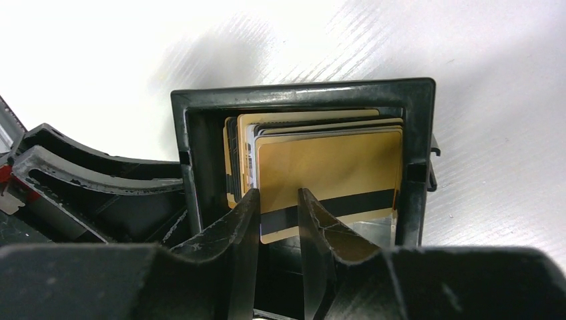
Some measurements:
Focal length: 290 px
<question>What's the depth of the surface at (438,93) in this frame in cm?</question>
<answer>The camera is 16.5 centimetres from the surface at (438,93).</answer>
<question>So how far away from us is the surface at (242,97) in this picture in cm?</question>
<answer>Around 13.6 centimetres.</answer>
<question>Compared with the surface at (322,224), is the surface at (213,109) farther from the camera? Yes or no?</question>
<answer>Yes</answer>
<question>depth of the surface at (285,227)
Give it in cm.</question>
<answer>I'd estimate 15.0 centimetres.</answer>
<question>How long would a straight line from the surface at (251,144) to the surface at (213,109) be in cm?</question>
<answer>It comes to 2.6 centimetres.</answer>
